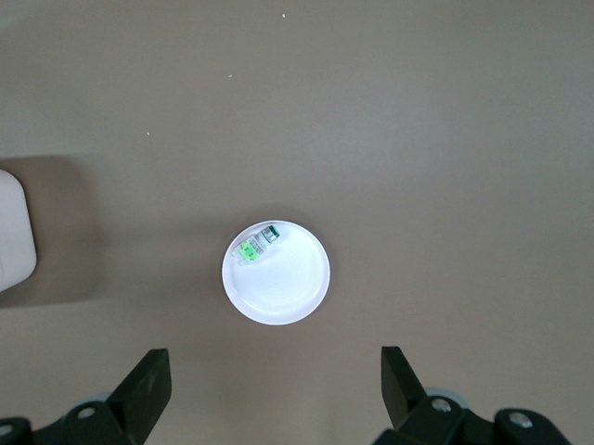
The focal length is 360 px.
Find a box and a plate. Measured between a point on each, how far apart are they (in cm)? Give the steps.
Box: at (14, 232), depth ~ 56.3 cm
Plate: at (283, 286), depth ~ 63.4 cm
Difference in the image plane ~ 43.4 cm
Depth difference = 63.4 - 56.3 = 7.1 cm
Distance = sqrt(difference in the image plane**2 + depth difference**2) = sqrt(43.4**2 + 7.1**2) = 44.0 cm
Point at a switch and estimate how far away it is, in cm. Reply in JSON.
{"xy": [250, 247], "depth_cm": 59.7}
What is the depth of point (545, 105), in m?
0.598
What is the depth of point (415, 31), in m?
0.581
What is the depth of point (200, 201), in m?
0.616
